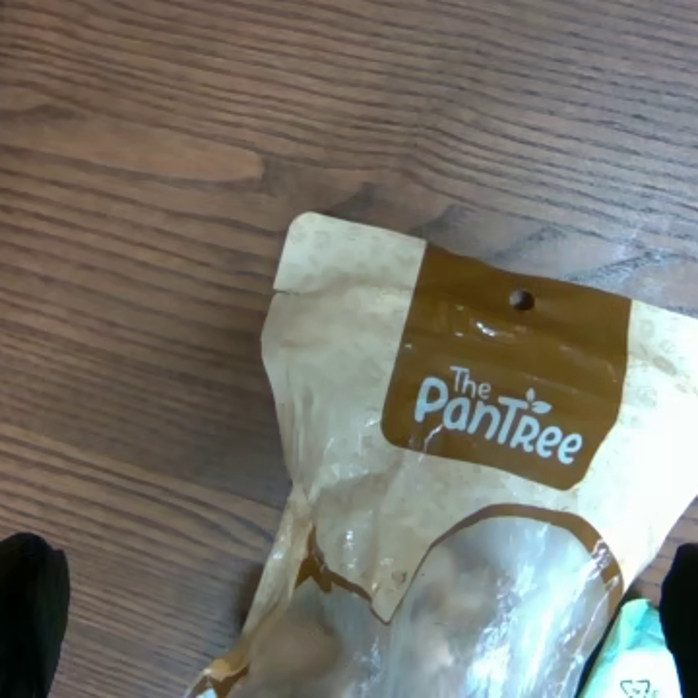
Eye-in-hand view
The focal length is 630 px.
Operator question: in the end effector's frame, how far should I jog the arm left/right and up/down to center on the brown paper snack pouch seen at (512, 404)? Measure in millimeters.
right by 46 mm, down by 23 mm
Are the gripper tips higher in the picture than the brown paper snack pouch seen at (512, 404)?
no
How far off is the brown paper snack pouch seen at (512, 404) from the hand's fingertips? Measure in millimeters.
102 mm
